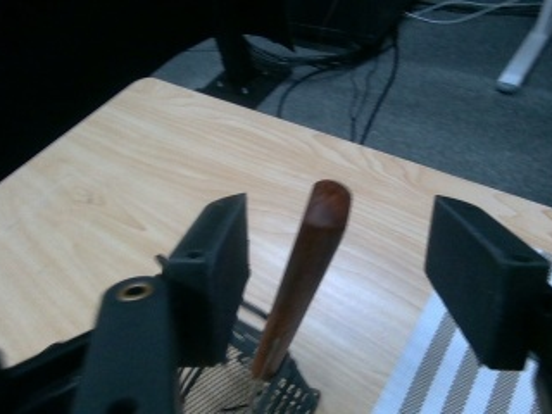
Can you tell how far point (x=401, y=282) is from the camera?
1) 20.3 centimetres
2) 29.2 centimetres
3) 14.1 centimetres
2

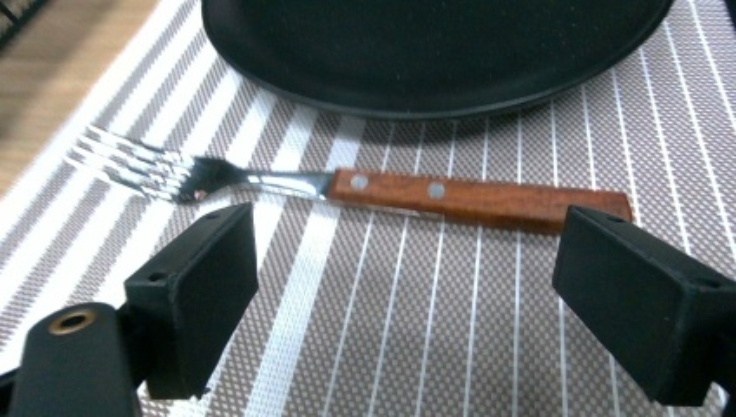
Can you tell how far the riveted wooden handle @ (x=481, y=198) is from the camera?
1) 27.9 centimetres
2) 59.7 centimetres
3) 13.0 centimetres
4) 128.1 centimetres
3

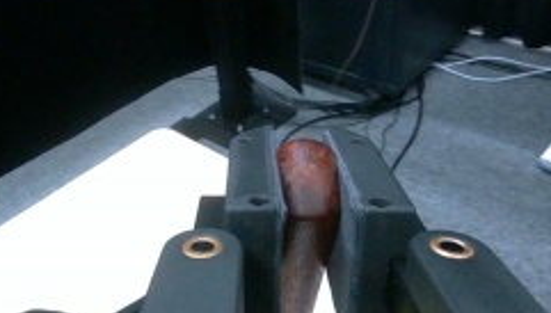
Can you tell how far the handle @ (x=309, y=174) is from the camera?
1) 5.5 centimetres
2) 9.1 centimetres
2

